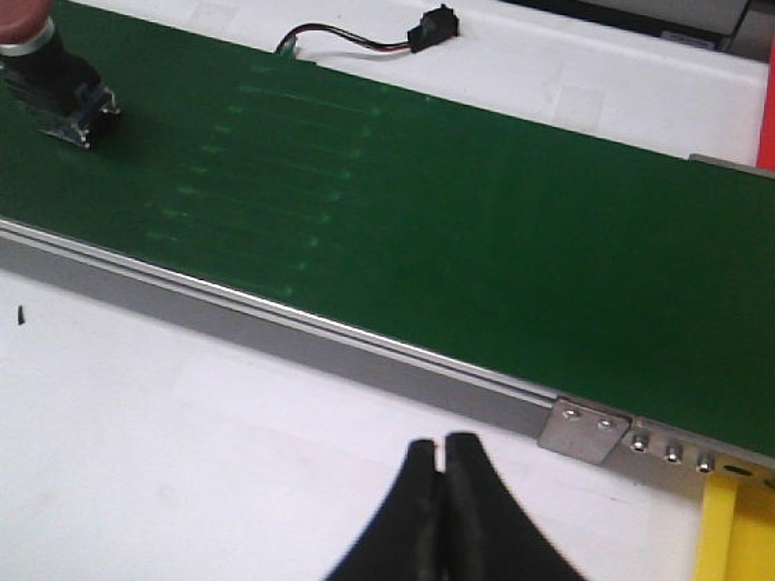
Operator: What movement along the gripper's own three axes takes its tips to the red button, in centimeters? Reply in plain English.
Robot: The fingertips will meet the red button after a gripper-frame move of 18.1 centimetres left, 8.1 centimetres up and 22.3 centimetres forward.
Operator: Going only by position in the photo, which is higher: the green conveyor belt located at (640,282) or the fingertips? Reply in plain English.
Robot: In the photo, the green conveyor belt located at (640,282) appears higher than the fingertips.
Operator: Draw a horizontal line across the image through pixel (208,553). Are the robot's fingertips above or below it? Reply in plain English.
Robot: In the image, the robot's fingertips are above pixel (208,553).
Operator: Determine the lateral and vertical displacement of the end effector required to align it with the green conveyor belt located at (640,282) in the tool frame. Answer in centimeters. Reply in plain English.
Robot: To line the gripper up with the green conveyor belt located at (640,282) in its own frame, it should move 9.3 centimetres right and 3.4 centimetres down.
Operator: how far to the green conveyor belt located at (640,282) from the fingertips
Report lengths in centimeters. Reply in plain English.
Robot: Straight-line range from the fingertips to the green conveyor belt: 23.4 centimetres.
